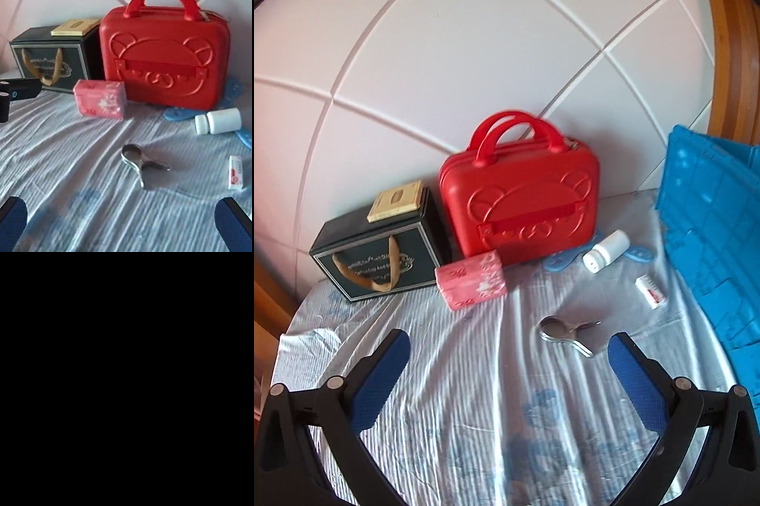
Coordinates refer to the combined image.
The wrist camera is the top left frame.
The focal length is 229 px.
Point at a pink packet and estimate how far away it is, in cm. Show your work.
Position in the image: (100, 98)
Edge pixels: (74, 98), (127, 101)
Apparent size = √((127 − 74)² + (101 − 98)²) = 53 px
Actual size ≈ 13.1 cm
Depth = focal length × actual size / apparent size = 229 × 13.1 / 53 = 56.6 cm
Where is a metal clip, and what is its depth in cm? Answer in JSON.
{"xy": [143, 162], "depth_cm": 45.7}
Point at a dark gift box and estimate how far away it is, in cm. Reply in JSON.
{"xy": [51, 60], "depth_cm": 61.3}
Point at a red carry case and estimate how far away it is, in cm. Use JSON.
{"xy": [165, 60], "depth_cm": 48.1}
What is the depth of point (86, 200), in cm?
42.7
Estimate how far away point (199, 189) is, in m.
0.414
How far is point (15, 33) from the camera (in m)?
0.753
